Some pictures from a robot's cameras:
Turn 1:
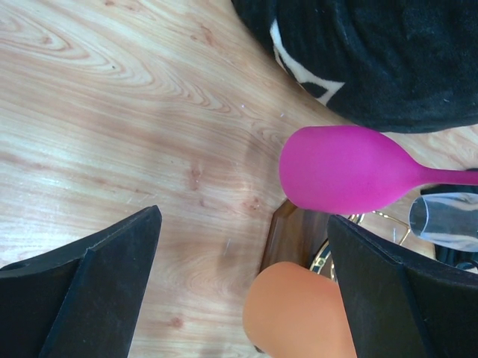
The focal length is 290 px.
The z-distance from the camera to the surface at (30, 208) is 0.269 metres.
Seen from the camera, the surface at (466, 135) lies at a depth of 0.688 metres.
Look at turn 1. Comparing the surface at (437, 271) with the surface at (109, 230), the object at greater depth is the surface at (109, 230).
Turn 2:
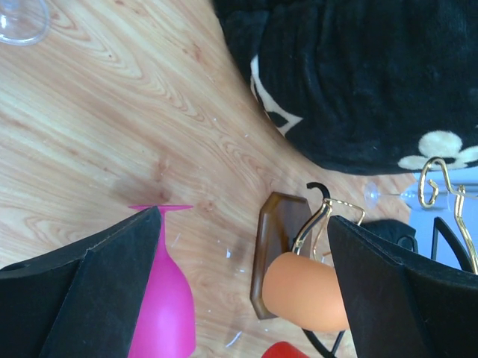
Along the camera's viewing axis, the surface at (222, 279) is 0.446 metres out.
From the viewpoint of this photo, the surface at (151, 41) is 0.377 metres away.
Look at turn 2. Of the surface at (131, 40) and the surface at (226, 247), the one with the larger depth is the surface at (226, 247).
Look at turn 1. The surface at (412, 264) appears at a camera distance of 0.082 metres.
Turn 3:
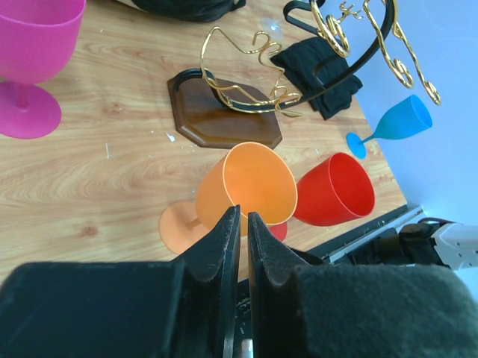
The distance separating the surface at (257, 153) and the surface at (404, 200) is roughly 0.647 metres.
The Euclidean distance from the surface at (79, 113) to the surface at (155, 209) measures 0.153 metres.
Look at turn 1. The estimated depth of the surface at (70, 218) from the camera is 0.285 metres.
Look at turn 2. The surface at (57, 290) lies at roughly 0.069 metres from the camera.
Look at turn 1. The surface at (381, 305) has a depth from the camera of 0.090 metres.
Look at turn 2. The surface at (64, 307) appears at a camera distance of 0.072 metres.
